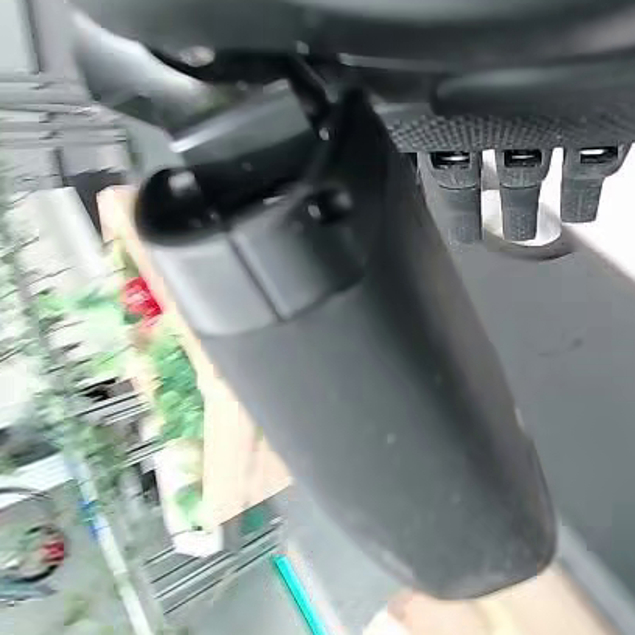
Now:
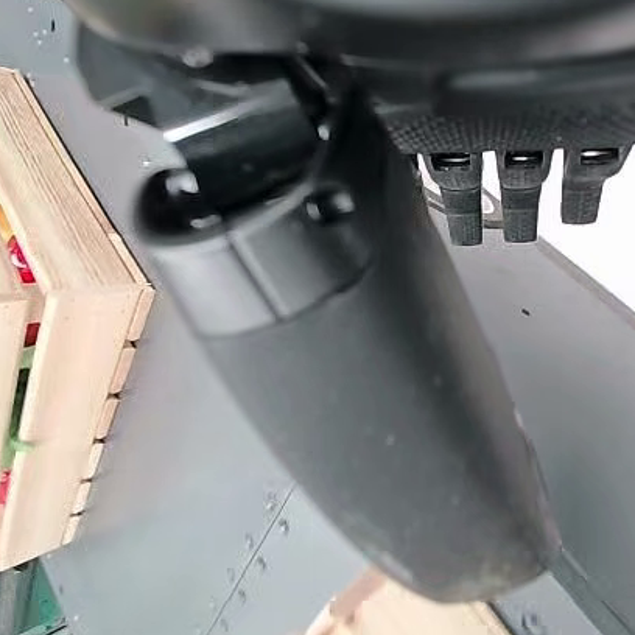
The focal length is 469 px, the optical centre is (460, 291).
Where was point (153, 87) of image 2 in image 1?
on the gripper
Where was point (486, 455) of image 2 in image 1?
on the gripper
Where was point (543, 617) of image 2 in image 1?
hidden
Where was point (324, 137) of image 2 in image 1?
on the gripper
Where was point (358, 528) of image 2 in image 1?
on the gripper
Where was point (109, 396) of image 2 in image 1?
hidden
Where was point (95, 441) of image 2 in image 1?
hidden
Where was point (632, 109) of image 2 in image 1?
on the gripper
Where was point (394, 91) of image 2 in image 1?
on the gripper
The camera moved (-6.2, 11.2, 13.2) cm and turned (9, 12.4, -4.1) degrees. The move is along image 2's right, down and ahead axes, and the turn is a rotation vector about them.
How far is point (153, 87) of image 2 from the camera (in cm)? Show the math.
In image 1: it moves with the camera, so can't triangulate
Depth by eye ≈ 5.1 cm
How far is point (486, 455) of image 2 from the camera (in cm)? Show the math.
In image 1: it moves with the camera, so can't triangulate
Depth by eye ≈ 8.1 cm
